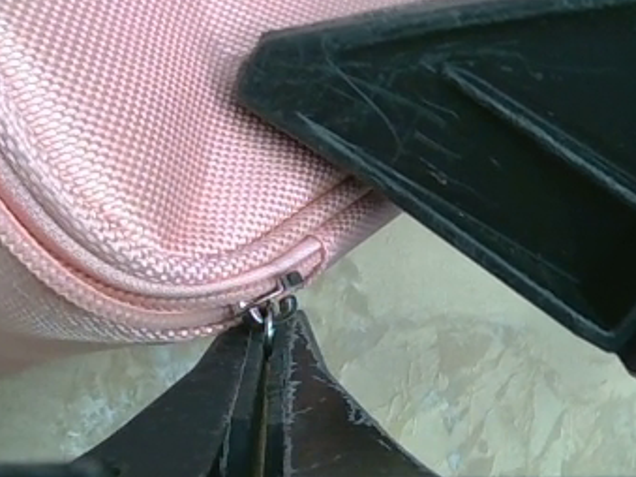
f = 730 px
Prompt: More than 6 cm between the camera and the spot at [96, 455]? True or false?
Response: True.

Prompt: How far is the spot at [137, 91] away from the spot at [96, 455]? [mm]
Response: 56 mm.

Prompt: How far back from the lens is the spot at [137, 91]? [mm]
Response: 112 mm.

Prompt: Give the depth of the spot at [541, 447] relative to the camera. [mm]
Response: 338 mm.

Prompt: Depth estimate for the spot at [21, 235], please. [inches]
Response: 4.0 in.

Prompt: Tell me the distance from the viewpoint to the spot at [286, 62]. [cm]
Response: 12.2 cm.

